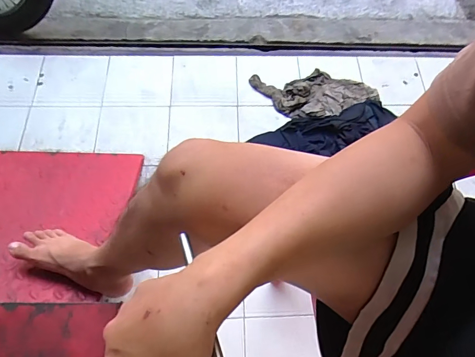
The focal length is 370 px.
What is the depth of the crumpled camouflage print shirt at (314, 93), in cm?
114.3
